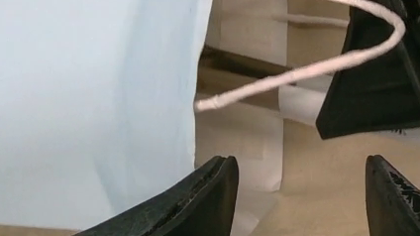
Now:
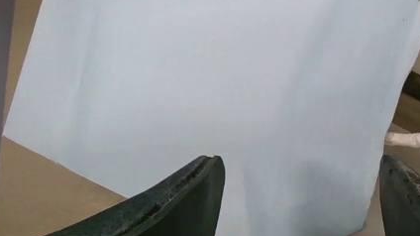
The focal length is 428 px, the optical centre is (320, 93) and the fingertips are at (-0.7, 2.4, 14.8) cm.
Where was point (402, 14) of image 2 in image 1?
[189, 4]
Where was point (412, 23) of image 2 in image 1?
[196, 12]
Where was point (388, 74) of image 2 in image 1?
[187, 56]
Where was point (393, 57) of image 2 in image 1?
[188, 42]
